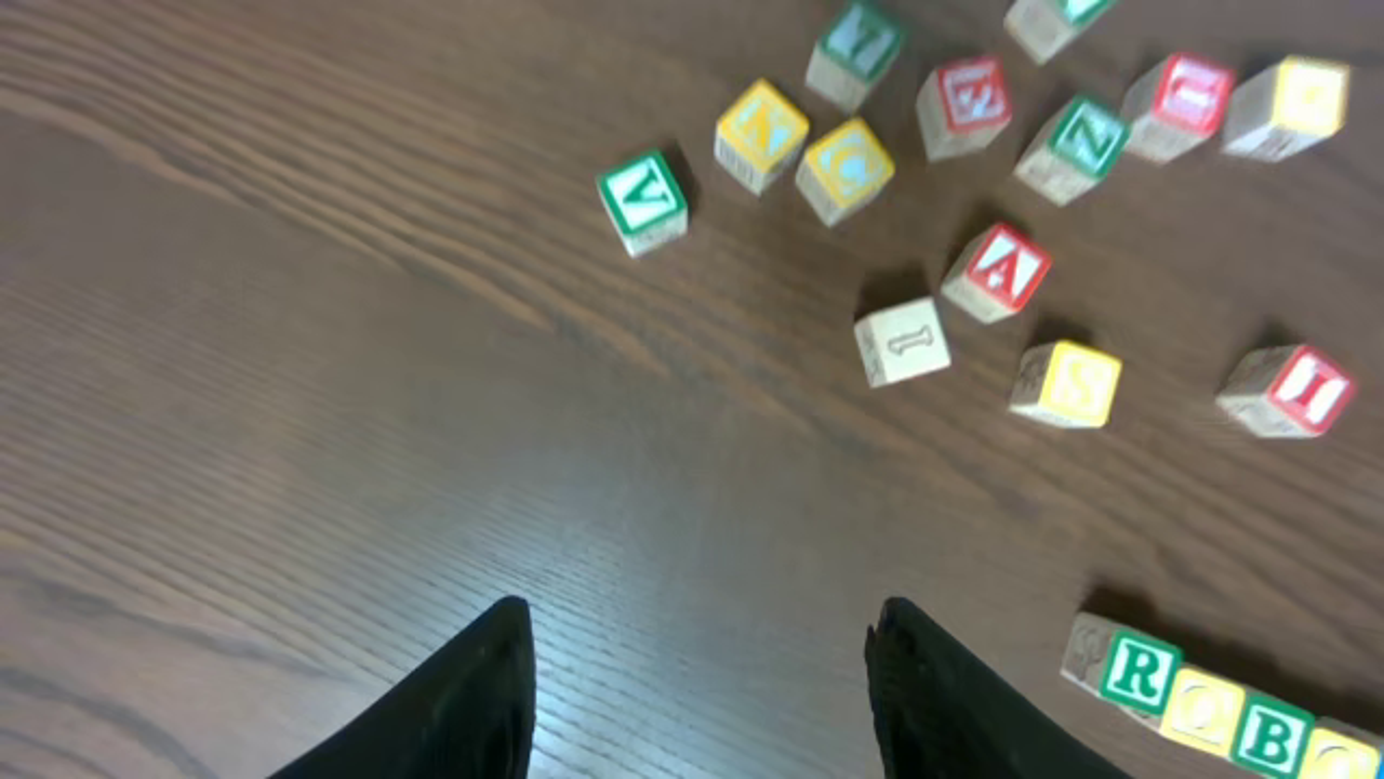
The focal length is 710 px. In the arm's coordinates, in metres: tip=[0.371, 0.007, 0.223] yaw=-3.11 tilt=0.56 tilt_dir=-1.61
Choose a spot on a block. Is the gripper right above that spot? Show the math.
Block: at (1285, 117)
Where the gripper would land: (672, 514)
Error right in the image ≈ 0.269 m
Error up in the image ≈ 0.178 m
Image right, in the arm's axes = (cos(yaw), sin(yaw)) = (cos(-3.11), sin(-3.11)) = (-1.000, -0.032)
Image up, in the arm's axes = (-sin(yaw), cos(yaw)) = (0.032, -1.000)
Move = error right * image right + error up * image up = 0.269 * (-1.000, -0.032) + 0.178 * (0.032, -1.000) = (-0.263, -0.187) m
Goal = tip + move = (0.371, 0.007) + (-0.263, -0.187) = (0.108, -0.180) m
Length of the move = sqrt((-0.263)^2 + (-0.187)^2) = 0.323 m
Lined up (within 0.02 m)? 0.323 >= 0.02, so no
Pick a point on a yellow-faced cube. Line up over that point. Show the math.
Yellow-faced cube: at (848, 165)
Where the gripper would land: (672, 514)
Error right in the image ≈ 0.074 m
Error up in the image ≈ 0.152 m
Image right, in the arm's axes = (cos(yaw), sin(yaw)) = (cos(-3.11), sin(-3.11)) = (-1.000, -0.032)
Image up, in the arm's axes = (-sin(yaw), cos(yaw)) = (0.032, -1.000)
Move = error right * image right + error up * image up = 0.074 * (-1.000, -0.032) + 0.152 * (0.032, -1.000) = (-0.069, -0.154) m
Goal = tip + move = (0.371, 0.007) + (-0.069, -0.154) = (0.302, -0.147) m
Length of the move = sqrt((-0.069)^2 + (-0.154)^2) = 0.169 m
Lined up to begin with (within 0.02 m)? 0.169 >= 0.02, so no
